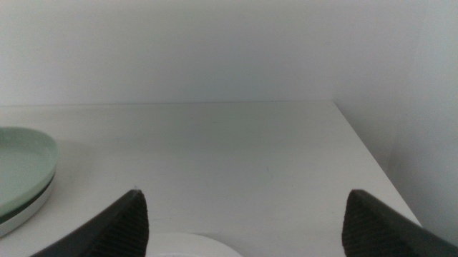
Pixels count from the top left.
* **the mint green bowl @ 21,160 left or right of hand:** left
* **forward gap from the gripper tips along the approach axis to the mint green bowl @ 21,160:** 0.306 m
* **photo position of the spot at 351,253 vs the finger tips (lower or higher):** lower
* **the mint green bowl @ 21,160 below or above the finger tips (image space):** above
